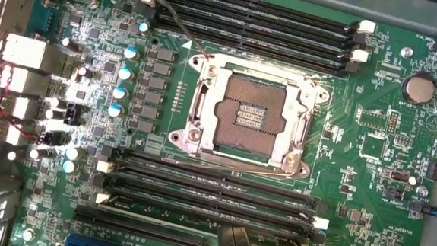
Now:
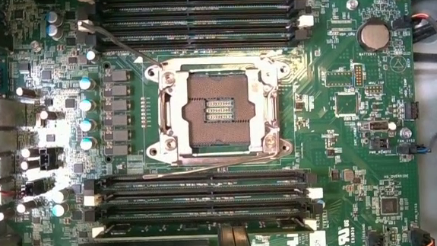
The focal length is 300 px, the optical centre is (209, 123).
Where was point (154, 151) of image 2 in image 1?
[176, 137]
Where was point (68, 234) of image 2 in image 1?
[70, 192]
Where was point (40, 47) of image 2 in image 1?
[96, 5]
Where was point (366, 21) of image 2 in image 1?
[415, 73]
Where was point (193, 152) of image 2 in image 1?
[214, 149]
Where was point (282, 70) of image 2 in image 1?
[321, 96]
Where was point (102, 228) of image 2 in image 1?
[107, 196]
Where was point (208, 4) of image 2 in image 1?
[269, 11]
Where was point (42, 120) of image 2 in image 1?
[78, 75]
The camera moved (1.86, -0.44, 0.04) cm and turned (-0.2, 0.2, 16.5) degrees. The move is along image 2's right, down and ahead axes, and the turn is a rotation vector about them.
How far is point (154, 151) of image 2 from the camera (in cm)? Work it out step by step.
Same point in image 1: (176, 137)
Lens distortion: small
Without the rotation = (176, 137) rotated by (0.2, -0.2, -16.5) degrees = (180, 145)
Parallax in x = 180 - 154 = 26 px
Pixels from centre = 180 - 209 = -29 px
Depth = (focal length · move right - pixels from centre · move ahead) / parallax = (300 · 1.86 - (-29) · 0.04) / 26 = (558 - (-1.16)) / 26 = 559.16 / 26 = 21.5 cm
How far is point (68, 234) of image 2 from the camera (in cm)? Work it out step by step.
Same point in image 1: (70, 192)
Lens distortion: small
Without the rotation = (70, 192) rotated by (0.2, -0.2, -16.5) degrees = (94, 228)
Parallax in x = 94 - 68 = 26 px
Pixels from centre = 94 - 209 = -115 px
Depth = (focal length · move right - pixels from centre · move ahead) / parallax = (300 · 1.86 - (-115) · 0.04) / 26 = (558 - (-4.6)) / 26 = 562.6 / 26 = 21.6 cm
